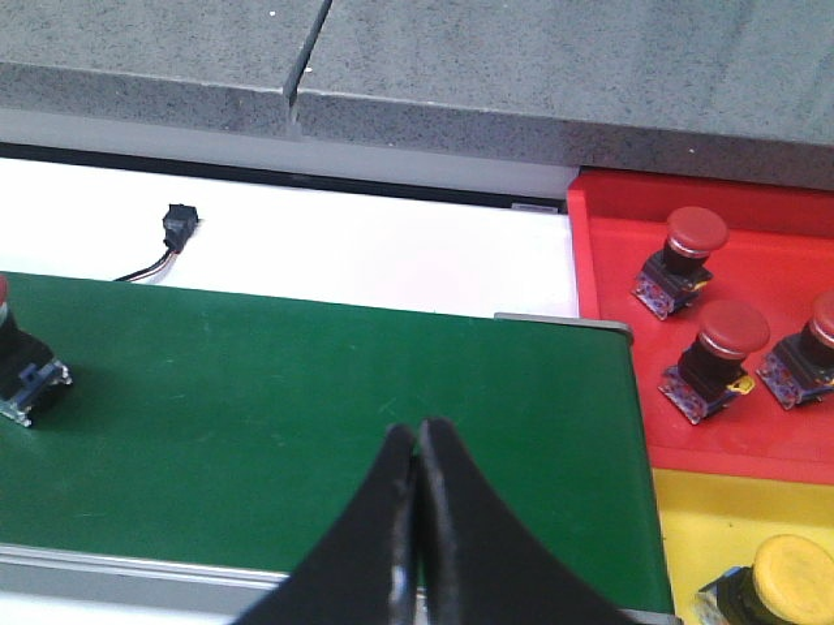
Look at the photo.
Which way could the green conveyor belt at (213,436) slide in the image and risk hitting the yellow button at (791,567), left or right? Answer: right
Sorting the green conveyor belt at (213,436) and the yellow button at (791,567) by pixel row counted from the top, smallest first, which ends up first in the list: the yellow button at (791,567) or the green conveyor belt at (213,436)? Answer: the green conveyor belt
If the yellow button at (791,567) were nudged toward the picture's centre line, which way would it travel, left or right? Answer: left
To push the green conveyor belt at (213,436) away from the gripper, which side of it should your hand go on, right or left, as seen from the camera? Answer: right
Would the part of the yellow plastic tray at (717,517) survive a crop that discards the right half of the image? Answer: no
